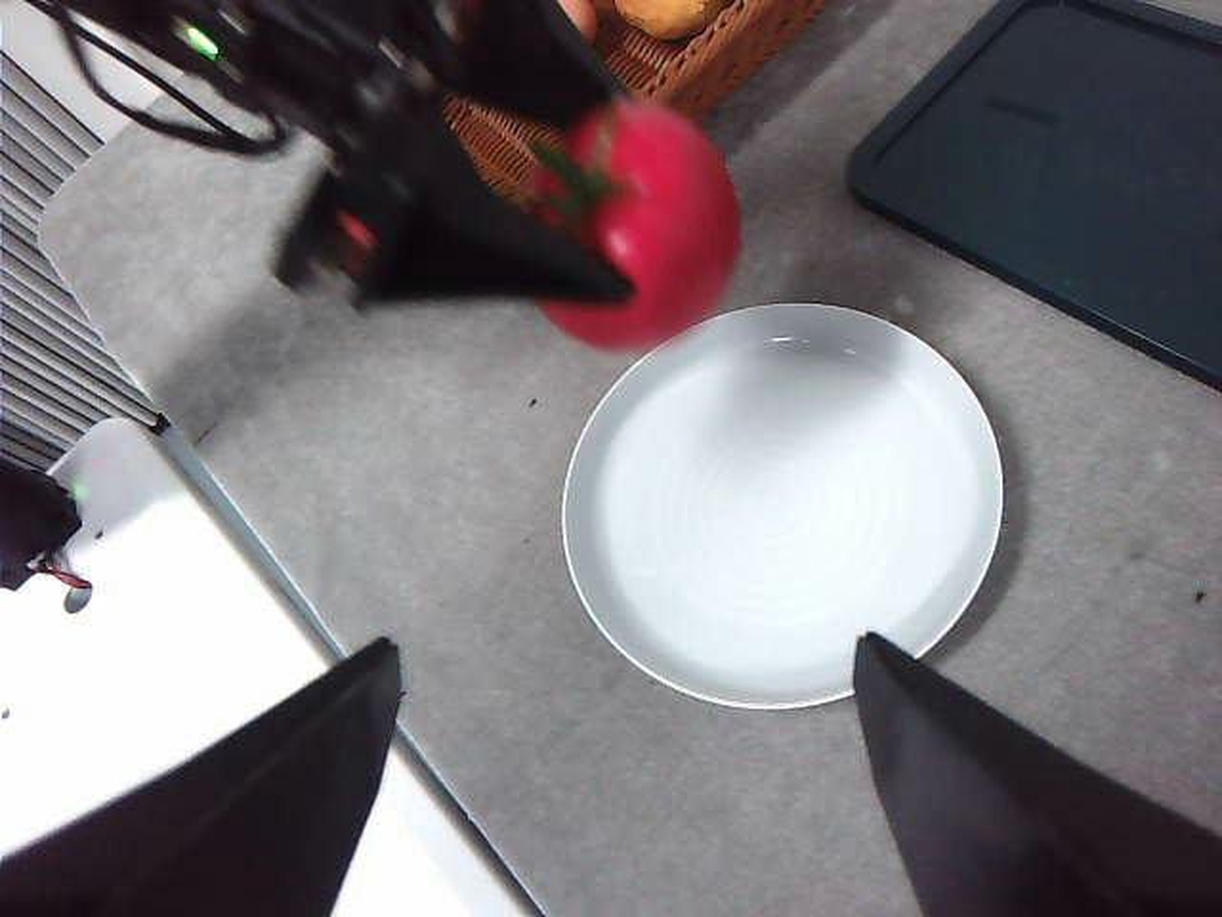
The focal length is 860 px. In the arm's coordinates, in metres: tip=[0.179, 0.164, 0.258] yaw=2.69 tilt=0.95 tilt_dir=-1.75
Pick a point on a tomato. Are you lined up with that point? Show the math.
Tomato: pixel (659, 218)
Spot straight below the gripper: (846, 852)
Gap right in the image: about -0.012 m
Gap up in the image: about 0.144 m
Image right, in the arm's axes = (cos(yaw), sin(yaw)) = (cos(2.69), sin(2.69)) = (-0.900, 0.436)
Image up, in the arm's axes = (-sin(yaw), cos(yaw)) = (-0.436, -0.900)
Move = gap right * image right + gap up * image up = -0.012 * (-0.900, 0.436) + 0.144 * (-0.436, -0.900) = (-0.052, -0.135) m
Goal = tip + move = (0.179, 0.164) + (-0.052, -0.135) = (0.127, 0.029) m
Distance to move = sqrt((-0.052)^2 + (-0.135)^2) = 0.145 m
Lined up (within 0.02 m)? 0.145 >= 0.02, so no
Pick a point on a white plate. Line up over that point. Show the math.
White plate: pixel (783, 488)
Spot straight below the gripper: (846, 852)
Gap right in the image: about -0.008 m
Gap up in the image: about 0.145 m
Image right, in the arm's axes = (cos(yaw), sin(yaw)) = (cos(2.69), sin(2.69)) = (-0.900, 0.436)
Image up, in the arm's axes = (-sin(yaw), cos(yaw)) = (-0.436, -0.900)
Move = gap right * image right + gap up * image up = -0.008 * (-0.900, 0.436) + 0.145 * (-0.436, -0.900) = (-0.056, -0.134) m
Goal = tip + move = (0.179, 0.164) + (-0.056, -0.134) = (0.123, 0.030) m
Distance to move = sqrt((-0.056)^2 + (-0.134)^2) = 0.145 m
Lined up already (within 0.02 m)? 0.145 >= 0.02, so no
